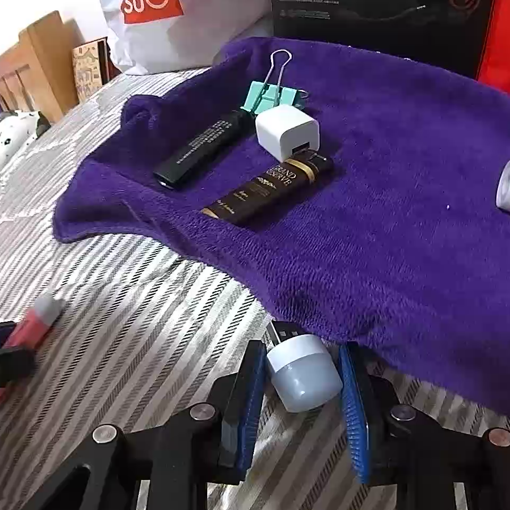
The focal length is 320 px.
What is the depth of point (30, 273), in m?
0.161
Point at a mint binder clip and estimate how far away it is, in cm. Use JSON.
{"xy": [273, 92], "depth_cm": 20.7}
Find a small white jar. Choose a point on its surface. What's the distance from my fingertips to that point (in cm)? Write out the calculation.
Where the fingertips would meet: at (305, 357), depth ≈ 12.9 cm
Small white jar: at (304, 371), depth ≈ 10.4 cm
Ahead = object depth − fingertip depth = 10.4 − 12.9 = -2.5 cm
Right of the fingertips ≈ -0.1 cm
Down from the fingertips ≈ -0.2 cm
Distance = √(ahead² + right² + down²) = √((-2.5)² + (-0.1)² + (-0.2)²) = 2.5 cm
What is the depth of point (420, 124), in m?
0.206
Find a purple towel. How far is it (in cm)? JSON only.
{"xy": [401, 237], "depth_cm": 15.3}
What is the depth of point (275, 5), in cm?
24.7
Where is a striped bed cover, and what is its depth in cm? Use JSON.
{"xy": [148, 327], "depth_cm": 13.8}
